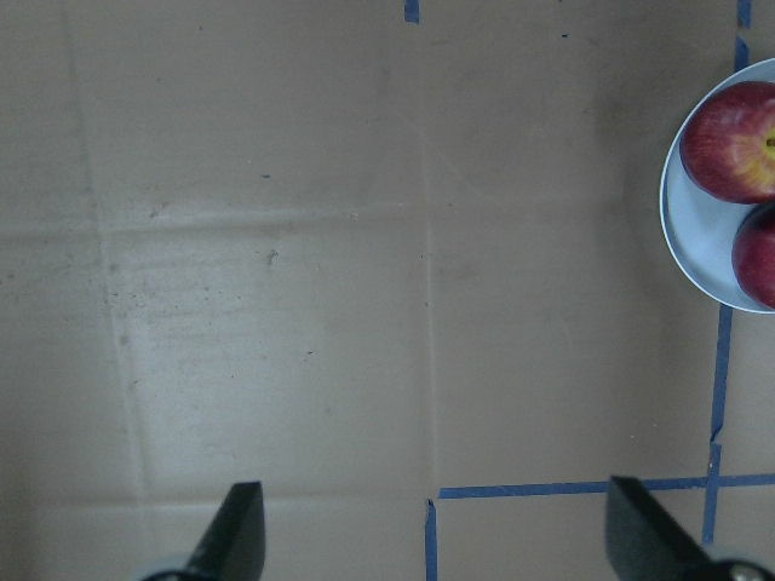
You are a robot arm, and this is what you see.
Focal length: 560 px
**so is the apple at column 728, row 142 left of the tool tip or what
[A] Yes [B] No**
B

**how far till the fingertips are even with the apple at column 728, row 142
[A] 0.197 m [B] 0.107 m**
A

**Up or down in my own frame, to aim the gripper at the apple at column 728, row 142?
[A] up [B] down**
A

